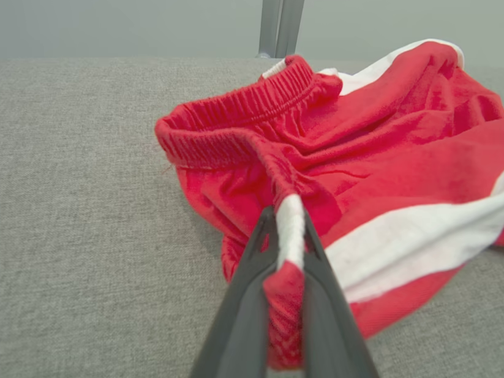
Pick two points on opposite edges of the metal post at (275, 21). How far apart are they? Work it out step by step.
Physical size ~ 7.3 cm
Opposite edges: (261, 20), (299, 24)
Size in the image = sqrt((299 - 261)**2 + (24 - 20)**2) = 38 px
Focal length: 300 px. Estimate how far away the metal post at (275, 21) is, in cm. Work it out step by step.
Distance from the camera = focal length * physical size / size in the image = 300 * 7.3 / 38 = 57.6 cm
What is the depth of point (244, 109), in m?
0.141
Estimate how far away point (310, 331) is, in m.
0.064
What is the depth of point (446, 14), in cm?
60.6
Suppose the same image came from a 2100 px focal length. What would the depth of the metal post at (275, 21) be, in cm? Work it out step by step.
Distance from the camera = focal length * physical size / size in the image = 2100 * 7.3 / 38 = 403.4 cm
